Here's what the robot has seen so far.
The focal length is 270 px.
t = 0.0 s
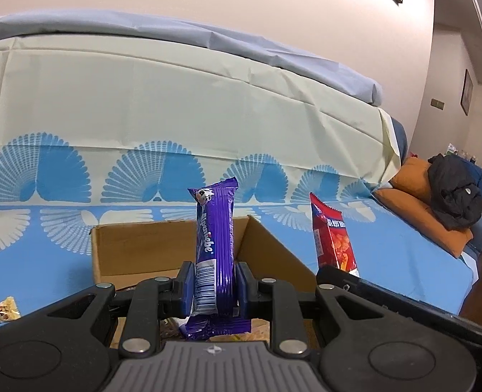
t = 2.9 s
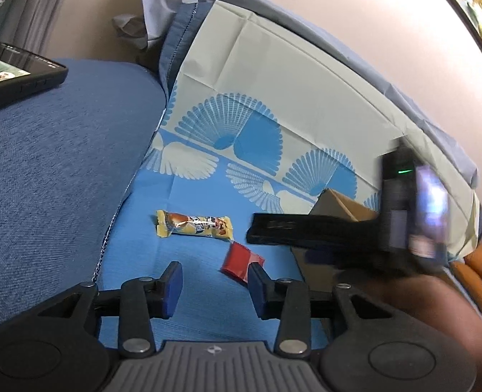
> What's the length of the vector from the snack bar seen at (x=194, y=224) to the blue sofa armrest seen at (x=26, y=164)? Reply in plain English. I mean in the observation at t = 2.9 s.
The actual distance between the snack bar seen at (x=194, y=224) and the blue sofa armrest seen at (x=26, y=164) is close to 28.4cm.
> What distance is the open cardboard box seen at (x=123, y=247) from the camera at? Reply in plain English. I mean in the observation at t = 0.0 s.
In camera coordinates, the open cardboard box seen at (x=123, y=247) has a depth of 38.1cm.
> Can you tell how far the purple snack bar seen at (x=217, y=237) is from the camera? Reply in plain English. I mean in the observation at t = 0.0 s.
The estimated depth of the purple snack bar seen at (x=217, y=237) from the camera is 15.3cm.
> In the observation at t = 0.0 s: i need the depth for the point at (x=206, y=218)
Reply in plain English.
The depth at the point at (x=206, y=218) is 16.1cm.
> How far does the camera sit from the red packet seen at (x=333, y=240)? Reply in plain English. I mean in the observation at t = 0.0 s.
By my estimate, the red packet seen at (x=333, y=240) is 21.2cm from the camera.
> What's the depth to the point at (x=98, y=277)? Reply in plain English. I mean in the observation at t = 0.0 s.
The point at (x=98, y=277) is at a depth of 25.8cm.
